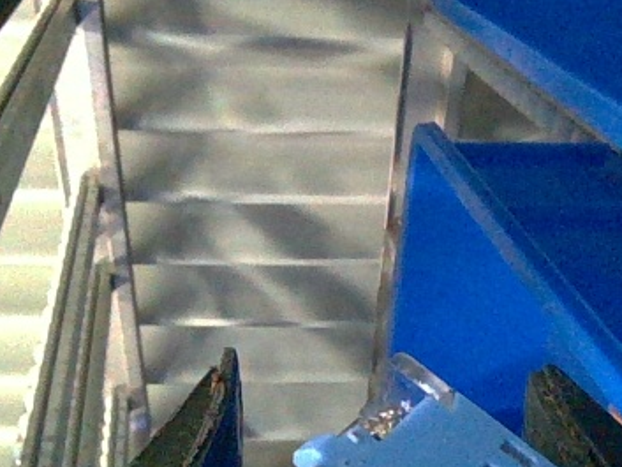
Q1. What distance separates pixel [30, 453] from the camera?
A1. 0.733 meters

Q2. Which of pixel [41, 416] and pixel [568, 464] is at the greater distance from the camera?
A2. pixel [41, 416]

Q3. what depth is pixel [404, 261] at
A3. 0.662 meters

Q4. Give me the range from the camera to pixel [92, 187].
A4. 1.225 meters

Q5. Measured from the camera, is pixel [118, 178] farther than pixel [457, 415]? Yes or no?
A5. yes

